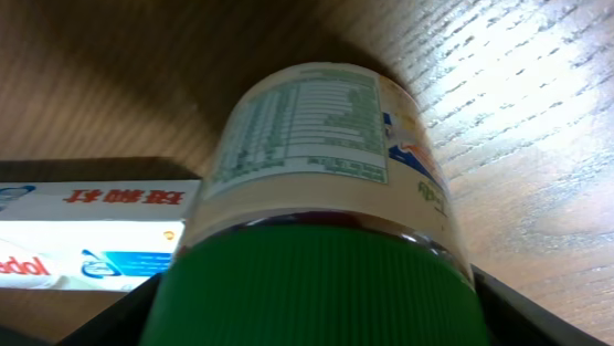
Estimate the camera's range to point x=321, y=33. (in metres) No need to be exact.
It's 0.10 m away.
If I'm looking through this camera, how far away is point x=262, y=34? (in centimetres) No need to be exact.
Approximately 10 cm.
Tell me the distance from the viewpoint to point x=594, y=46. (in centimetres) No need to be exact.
It's roughly 10 cm from the lens.
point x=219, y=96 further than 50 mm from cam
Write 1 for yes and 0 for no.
1
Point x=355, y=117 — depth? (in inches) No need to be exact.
Close to 3 in.
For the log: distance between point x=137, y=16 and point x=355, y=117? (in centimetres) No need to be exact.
My estimate is 7 cm.
